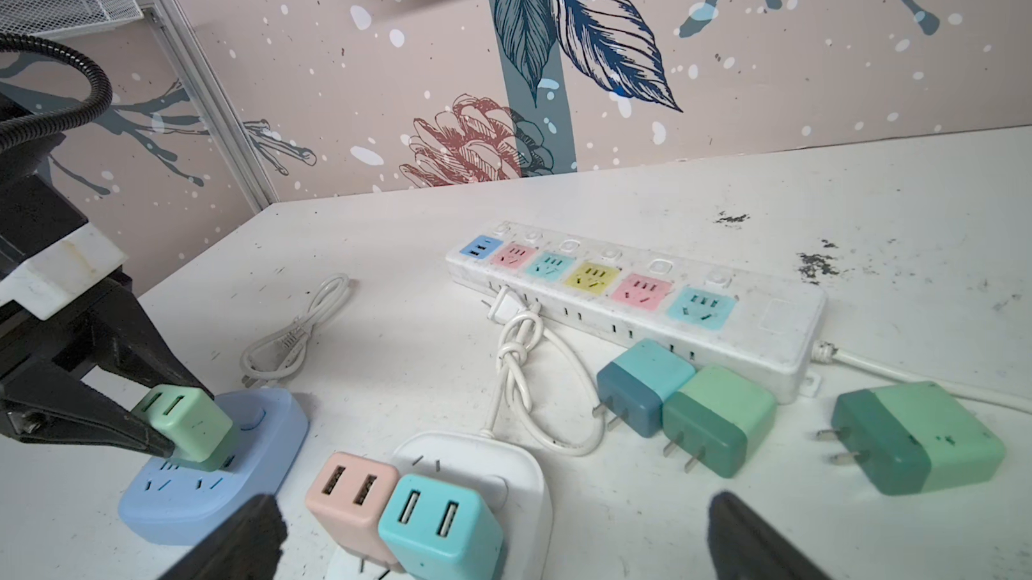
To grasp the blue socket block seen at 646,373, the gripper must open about 38 millimetres.
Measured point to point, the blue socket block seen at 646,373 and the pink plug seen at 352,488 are 173 millimetres apart.
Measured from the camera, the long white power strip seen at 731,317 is 272 millimetres away.
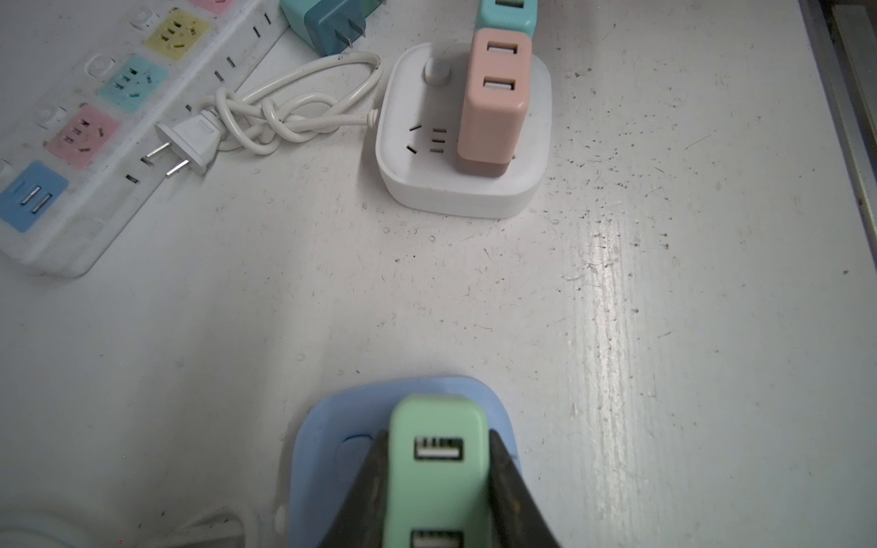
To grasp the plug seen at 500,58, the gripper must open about 26 millimetres.
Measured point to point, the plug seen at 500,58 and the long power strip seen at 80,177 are 239 millimetres apart.
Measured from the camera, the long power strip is 177 millimetres away.
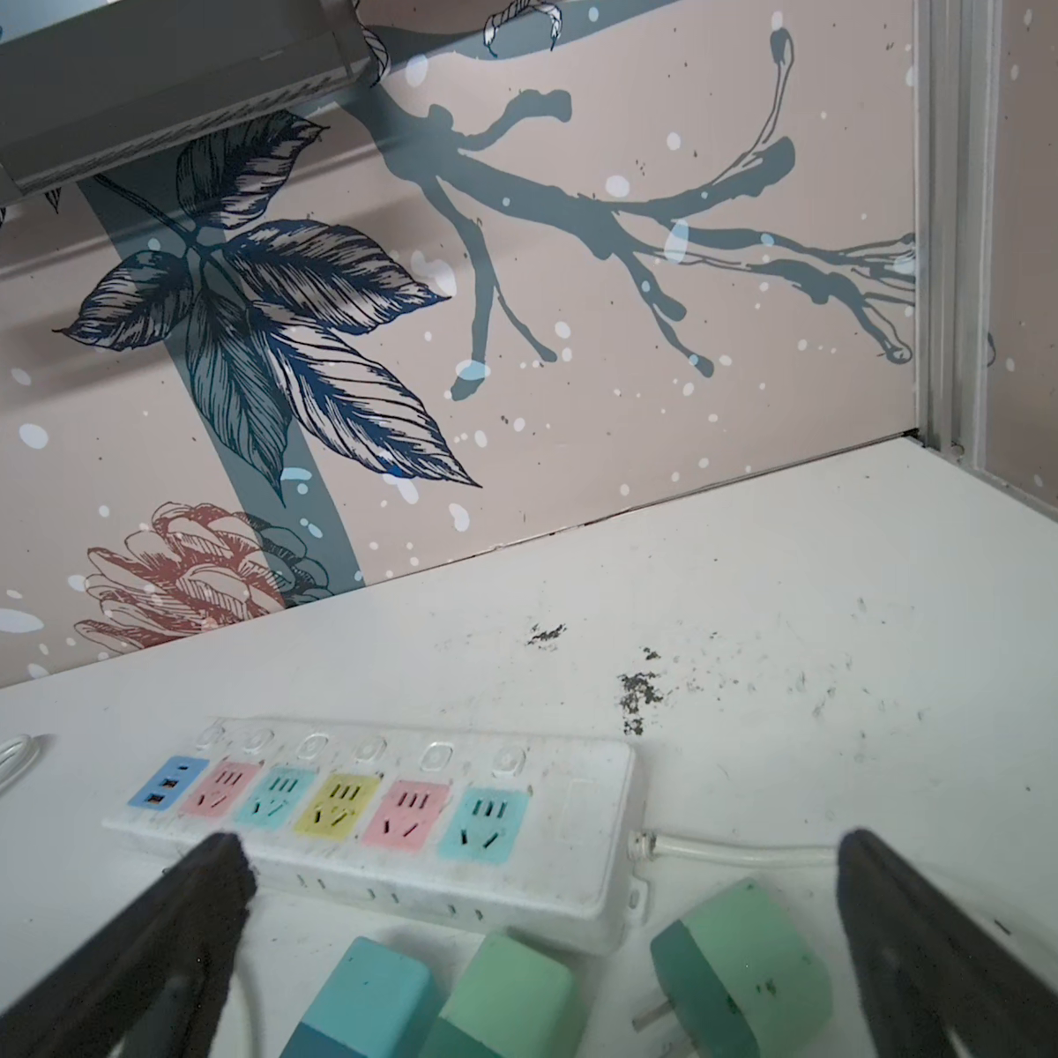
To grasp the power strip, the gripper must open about 85 millimetres.
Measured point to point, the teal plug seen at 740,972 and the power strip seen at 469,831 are 119 millimetres apart.
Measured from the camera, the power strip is 262 millimetres away.
